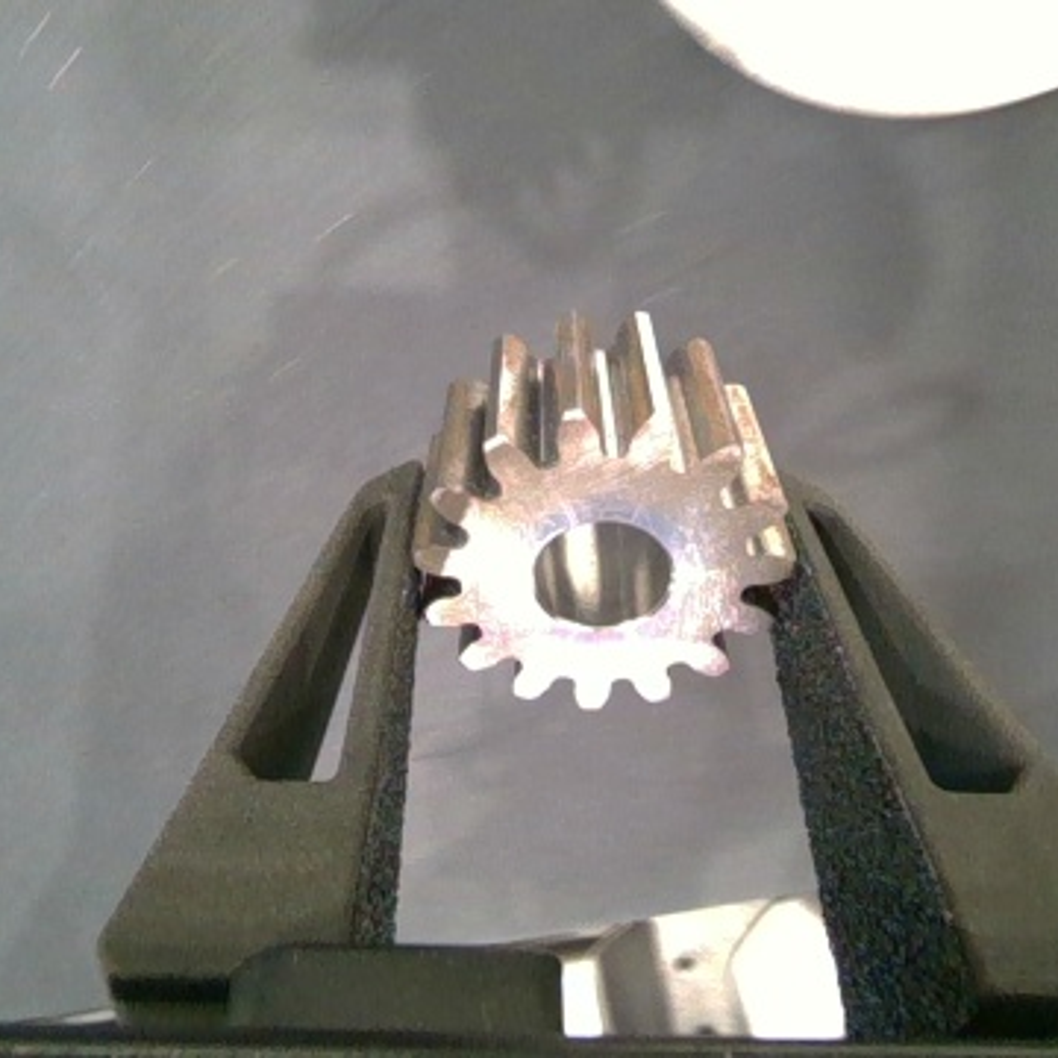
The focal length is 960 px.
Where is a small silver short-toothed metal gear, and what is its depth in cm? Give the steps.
Location: (603, 533)
Endpoints: (415, 528), (781, 491)
Span in pixels = √((781 − 415)² + (528 − 491)²) = 368 px
True span ≈ 3.9 cm
Distance from the camera = focal length × true span ÷ span in pixels = 960 × 3.9 ÷ 368 = 10.2 cm
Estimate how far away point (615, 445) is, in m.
0.10
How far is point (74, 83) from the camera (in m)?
0.17
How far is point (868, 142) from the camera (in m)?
0.18
